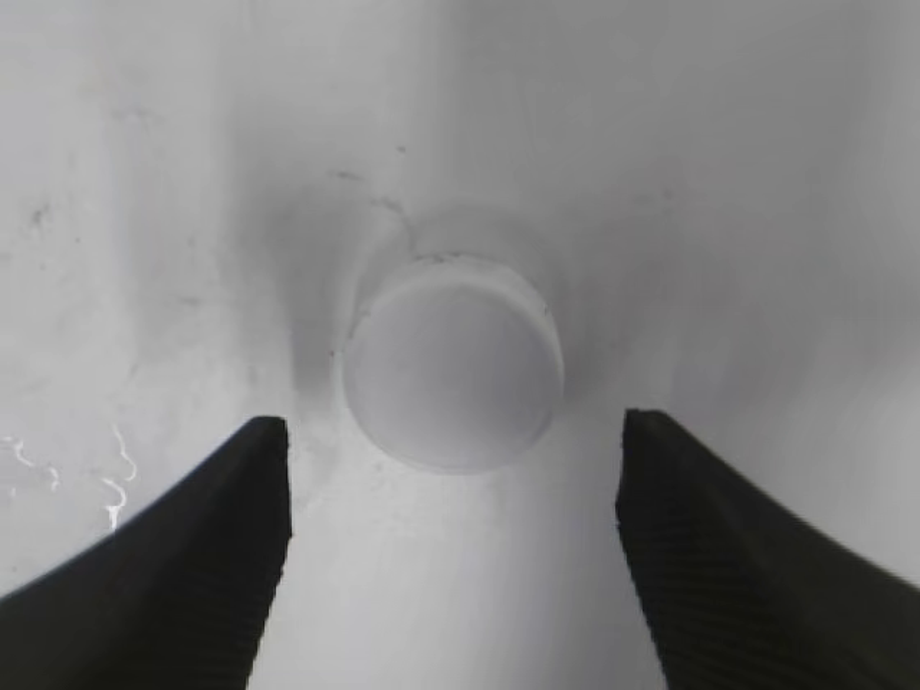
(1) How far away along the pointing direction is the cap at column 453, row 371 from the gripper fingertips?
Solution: 0.7cm in the pointing direction.
